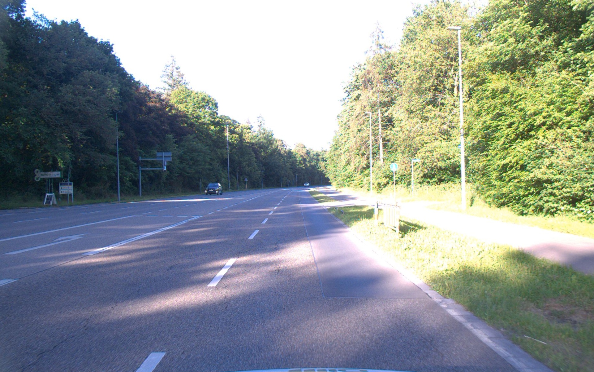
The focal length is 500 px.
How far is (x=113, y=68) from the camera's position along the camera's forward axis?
46.1m

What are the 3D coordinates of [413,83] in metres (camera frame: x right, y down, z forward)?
(10.32, -8.74, 46.00)

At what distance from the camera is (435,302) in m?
6.90

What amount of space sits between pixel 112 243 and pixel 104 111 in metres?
29.7

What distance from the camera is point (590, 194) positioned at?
48.0 ft

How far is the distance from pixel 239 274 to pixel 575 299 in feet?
17.6

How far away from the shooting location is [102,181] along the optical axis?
5164 centimetres

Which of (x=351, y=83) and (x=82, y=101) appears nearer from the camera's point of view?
(x=82, y=101)

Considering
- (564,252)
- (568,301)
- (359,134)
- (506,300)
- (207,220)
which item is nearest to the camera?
(506,300)

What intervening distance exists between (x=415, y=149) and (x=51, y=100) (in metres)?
32.4

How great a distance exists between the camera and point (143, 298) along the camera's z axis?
6789 millimetres

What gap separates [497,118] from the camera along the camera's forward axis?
21771 millimetres

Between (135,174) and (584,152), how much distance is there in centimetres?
5115

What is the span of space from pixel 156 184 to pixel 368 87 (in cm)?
2992

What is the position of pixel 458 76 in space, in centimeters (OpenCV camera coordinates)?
(758, -491, 2417)

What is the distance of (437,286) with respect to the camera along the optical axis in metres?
7.77

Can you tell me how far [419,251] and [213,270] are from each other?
5.16m

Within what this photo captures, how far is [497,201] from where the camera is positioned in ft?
72.1

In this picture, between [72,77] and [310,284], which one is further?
[72,77]

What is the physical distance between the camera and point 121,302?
21.5 feet

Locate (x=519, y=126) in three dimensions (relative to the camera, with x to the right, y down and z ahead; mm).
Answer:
(8330, -2066, 19075)

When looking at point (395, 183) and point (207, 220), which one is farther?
point (395, 183)

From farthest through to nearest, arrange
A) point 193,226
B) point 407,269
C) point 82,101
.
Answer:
1. point 82,101
2. point 193,226
3. point 407,269
